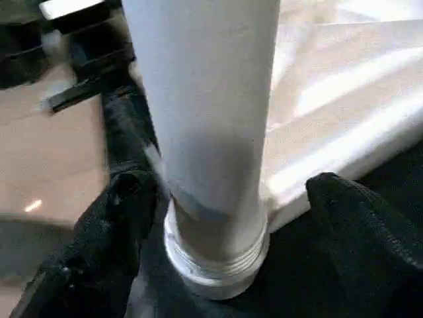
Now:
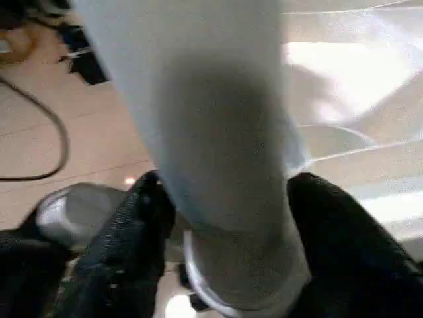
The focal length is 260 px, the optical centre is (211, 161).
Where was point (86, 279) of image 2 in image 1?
on the gripper
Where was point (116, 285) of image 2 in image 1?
on the gripper
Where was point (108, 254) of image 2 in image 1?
on the gripper
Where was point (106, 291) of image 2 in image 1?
on the gripper
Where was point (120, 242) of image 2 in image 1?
on the gripper
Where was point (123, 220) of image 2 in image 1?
on the gripper
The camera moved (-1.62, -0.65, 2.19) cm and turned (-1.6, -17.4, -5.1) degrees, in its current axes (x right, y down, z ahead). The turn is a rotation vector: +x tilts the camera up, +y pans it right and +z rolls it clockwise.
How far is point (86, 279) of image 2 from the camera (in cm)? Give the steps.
In image 1: it moves with the camera, so can't triangulate
Estimated depth ≈ 6.0 cm
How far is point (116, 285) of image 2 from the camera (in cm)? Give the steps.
In image 1: it moves with the camera, so can't triangulate
Estimated depth ≈ 6.1 cm
